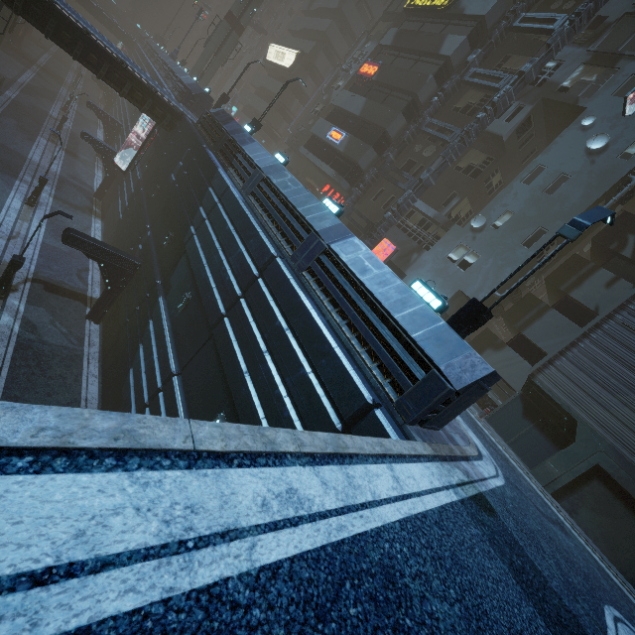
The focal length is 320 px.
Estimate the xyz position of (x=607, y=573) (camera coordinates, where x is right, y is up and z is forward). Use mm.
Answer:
(8976, -7933, 9820)

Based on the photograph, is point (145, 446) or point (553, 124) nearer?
point (145, 446)

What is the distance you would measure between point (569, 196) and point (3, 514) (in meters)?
23.1

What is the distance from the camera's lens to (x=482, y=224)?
19.6 metres

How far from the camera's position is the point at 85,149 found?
37125 mm

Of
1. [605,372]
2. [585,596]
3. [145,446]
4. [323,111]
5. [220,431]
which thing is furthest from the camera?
[323,111]

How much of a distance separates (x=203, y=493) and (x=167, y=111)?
26844mm

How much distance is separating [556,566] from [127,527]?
8860 mm

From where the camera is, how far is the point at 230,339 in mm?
10398

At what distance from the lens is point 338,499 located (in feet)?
10.6

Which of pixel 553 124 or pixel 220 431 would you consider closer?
pixel 220 431

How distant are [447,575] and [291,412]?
190 inches

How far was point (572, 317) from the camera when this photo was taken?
17.1 metres

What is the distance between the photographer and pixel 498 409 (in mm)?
15445

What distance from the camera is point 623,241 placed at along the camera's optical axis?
53.7ft

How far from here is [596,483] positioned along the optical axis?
40.1ft

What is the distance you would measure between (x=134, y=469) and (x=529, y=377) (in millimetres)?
16553

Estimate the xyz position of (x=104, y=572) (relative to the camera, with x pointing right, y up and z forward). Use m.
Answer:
(-1.04, -1.24, 1.54)

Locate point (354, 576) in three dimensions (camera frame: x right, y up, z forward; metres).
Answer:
(0.31, -2.15, 2.63)

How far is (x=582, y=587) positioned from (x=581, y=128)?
2196 cm

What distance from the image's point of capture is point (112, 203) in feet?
92.5

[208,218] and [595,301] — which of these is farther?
[595,301]

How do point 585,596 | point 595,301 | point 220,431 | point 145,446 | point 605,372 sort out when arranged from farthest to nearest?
point 595,301
point 605,372
point 585,596
point 220,431
point 145,446
